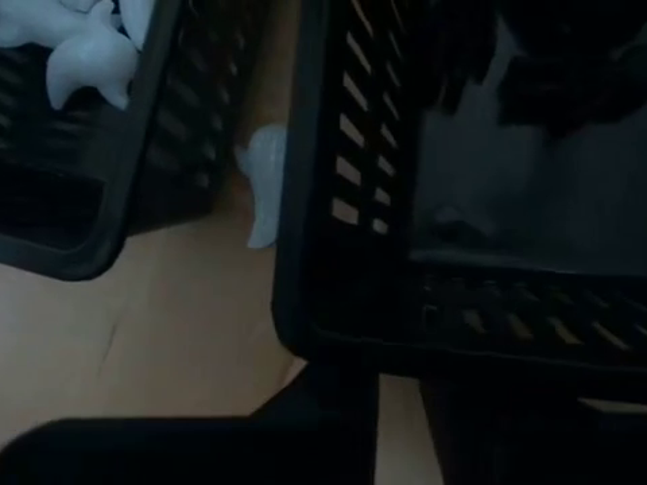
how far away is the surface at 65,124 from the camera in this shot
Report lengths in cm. 13.1 cm or so.
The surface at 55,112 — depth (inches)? The surface at 55,112 sits about 5.2 in away.
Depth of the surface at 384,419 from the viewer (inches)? It's roughly 4.2 in from the lens.
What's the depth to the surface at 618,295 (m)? About 0.091 m from the camera.
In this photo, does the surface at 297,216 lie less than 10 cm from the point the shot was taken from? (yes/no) yes
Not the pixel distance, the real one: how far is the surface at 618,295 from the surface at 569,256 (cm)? I'd say 1.3 cm.
